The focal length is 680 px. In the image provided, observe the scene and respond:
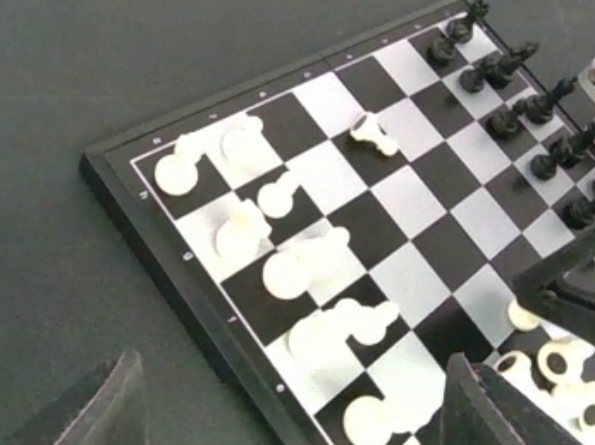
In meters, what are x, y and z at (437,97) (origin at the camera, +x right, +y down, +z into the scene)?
(0.079, -0.071, 0.377)

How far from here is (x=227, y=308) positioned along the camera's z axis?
10.65 inches

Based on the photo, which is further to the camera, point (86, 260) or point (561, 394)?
point (561, 394)

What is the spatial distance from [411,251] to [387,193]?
3.1 centimetres

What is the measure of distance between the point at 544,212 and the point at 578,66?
0.555 feet

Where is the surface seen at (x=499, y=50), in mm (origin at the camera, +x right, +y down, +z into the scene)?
(129, -110, 423)

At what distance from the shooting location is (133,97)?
0.316 m

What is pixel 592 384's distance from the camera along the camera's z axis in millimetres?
306

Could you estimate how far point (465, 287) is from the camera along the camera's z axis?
0.324 metres

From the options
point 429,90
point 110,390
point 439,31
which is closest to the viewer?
point 110,390

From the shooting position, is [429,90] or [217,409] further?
[429,90]

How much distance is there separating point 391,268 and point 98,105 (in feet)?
0.504

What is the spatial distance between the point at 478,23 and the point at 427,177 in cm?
14.2

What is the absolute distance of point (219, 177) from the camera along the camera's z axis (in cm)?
29.6

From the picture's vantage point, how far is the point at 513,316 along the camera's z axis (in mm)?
325

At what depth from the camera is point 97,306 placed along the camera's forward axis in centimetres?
26.7

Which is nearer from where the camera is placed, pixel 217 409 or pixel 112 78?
pixel 217 409

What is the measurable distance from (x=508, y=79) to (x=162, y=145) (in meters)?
0.222

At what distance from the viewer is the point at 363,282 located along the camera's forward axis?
30.2 centimetres

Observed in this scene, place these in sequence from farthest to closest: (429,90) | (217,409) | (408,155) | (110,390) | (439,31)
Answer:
(439,31), (429,90), (408,155), (217,409), (110,390)

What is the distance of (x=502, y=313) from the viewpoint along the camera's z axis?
0.326 meters

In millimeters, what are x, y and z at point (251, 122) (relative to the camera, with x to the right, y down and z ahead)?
(-21, -46, 308)

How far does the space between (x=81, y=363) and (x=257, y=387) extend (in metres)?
0.066
